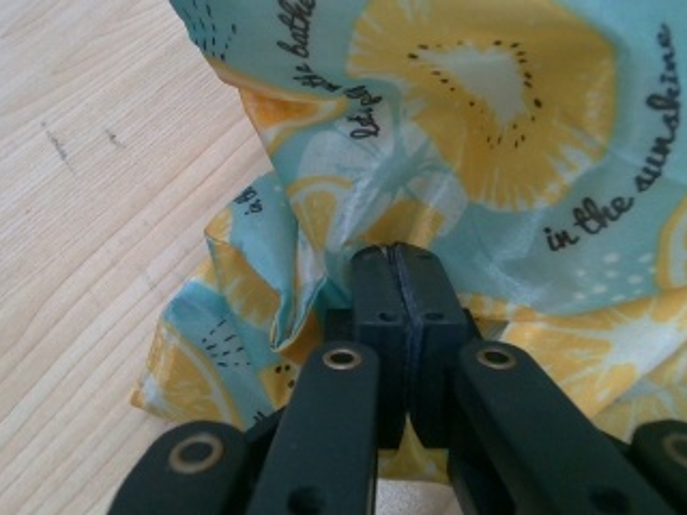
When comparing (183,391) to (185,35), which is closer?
(183,391)

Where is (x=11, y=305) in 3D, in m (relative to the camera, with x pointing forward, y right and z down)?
(0.169, -0.122, 0.018)

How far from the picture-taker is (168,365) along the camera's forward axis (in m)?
0.117

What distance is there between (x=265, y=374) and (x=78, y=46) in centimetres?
20.2

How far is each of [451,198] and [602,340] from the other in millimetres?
41

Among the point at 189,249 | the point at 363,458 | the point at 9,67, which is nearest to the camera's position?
the point at 363,458

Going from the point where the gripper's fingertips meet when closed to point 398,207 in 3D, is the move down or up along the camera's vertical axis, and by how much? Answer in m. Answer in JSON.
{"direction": "up", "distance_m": 0.018}

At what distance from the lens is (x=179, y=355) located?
117 millimetres

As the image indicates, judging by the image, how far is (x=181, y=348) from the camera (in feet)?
0.382

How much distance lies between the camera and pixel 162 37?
0.692 ft

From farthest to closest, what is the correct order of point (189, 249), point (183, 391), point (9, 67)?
1. point (9, 67)
2. point (189, 249)
3. point (183, 391)

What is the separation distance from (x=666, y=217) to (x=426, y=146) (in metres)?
0.053

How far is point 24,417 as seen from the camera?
0.491 feet

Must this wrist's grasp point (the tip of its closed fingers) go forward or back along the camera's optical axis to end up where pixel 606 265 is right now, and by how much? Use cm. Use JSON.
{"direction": "back", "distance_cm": 1.8}

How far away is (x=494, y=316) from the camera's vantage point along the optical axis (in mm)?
98

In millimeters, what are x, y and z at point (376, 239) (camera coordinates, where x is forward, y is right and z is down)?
(106, 7, -4)

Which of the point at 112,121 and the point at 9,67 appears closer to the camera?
the point at 112,121

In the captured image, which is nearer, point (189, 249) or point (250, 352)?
point (250, 352)

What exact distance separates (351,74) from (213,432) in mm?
78

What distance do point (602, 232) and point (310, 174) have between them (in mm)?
66

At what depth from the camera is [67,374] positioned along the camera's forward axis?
0.152 metres

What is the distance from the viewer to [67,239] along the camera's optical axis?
0.176m

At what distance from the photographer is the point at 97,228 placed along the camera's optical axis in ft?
0.572

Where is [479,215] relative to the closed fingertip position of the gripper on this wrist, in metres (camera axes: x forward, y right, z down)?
(-0.018, 0.018, -0.016)

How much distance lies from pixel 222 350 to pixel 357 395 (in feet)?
0.209

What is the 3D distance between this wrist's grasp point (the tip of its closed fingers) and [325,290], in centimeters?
1.5

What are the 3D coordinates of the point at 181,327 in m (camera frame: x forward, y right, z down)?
(0.117, -0.041, 0.018)
